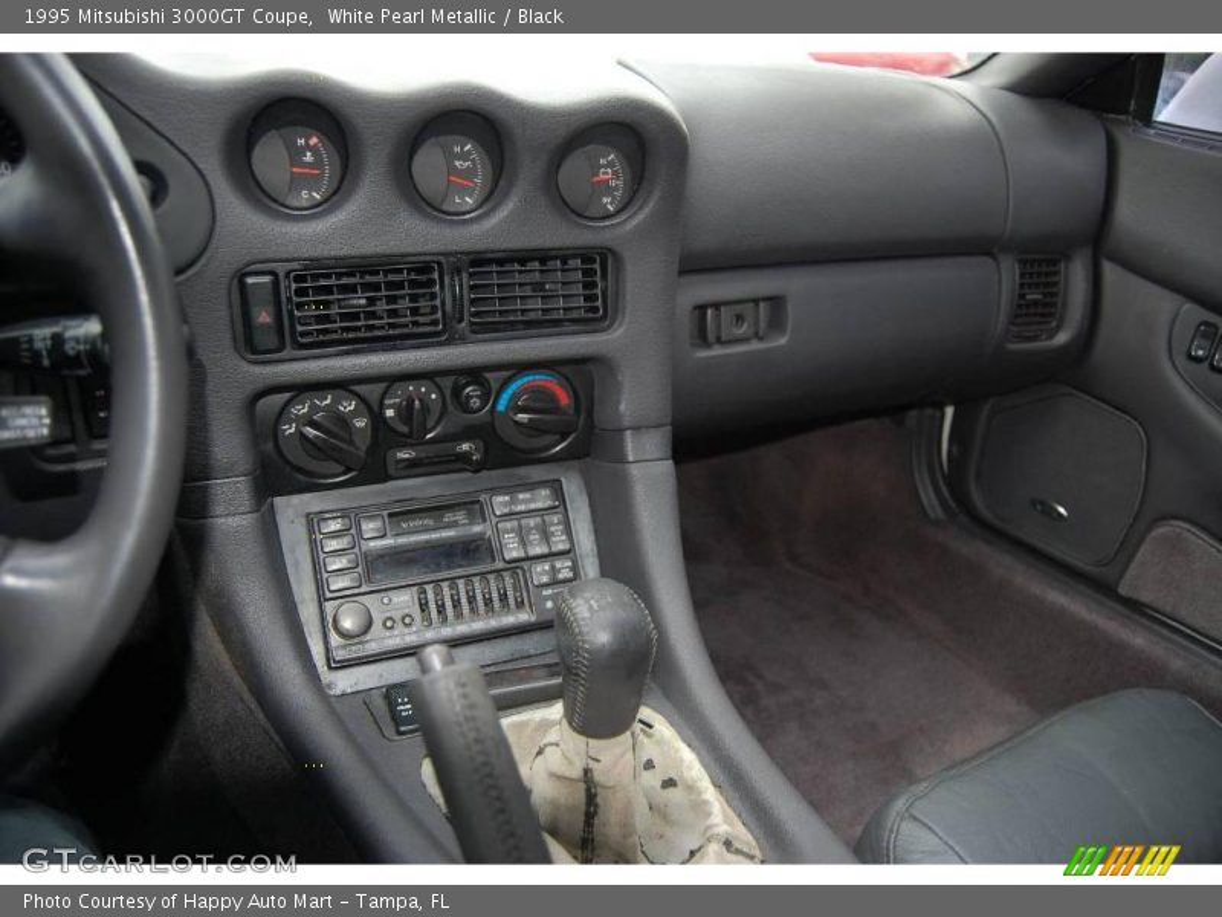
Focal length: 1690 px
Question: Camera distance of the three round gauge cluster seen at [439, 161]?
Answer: 1093mm

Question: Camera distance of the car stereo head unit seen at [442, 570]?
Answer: 1170mm

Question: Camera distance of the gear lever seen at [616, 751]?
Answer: 1025mm

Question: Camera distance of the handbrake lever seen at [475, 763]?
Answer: 857mm

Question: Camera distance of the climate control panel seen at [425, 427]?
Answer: 1170mm

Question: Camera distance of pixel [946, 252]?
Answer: 1411mm

